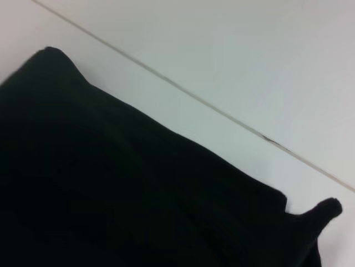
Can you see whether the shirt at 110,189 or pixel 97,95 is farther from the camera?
Pixel 97,95
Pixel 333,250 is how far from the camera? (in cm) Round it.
27cm
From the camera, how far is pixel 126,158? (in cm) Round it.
26cm
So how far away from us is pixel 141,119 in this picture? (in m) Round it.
0.29m
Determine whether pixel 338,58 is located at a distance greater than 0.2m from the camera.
Yes
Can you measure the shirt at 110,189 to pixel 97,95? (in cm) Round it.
9cm
